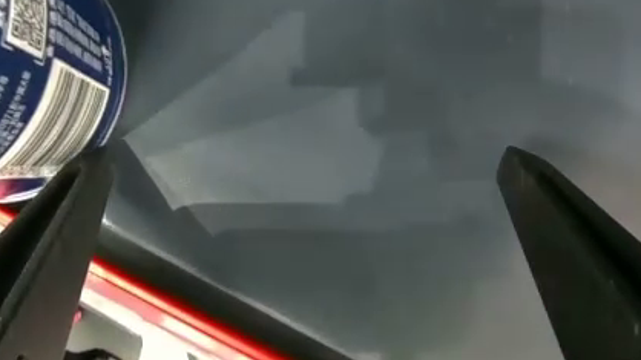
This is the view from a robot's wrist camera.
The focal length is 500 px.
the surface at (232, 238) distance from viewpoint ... 138 millimeters
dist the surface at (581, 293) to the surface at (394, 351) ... 60 millimeters
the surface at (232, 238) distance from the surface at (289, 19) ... 62 millimeters
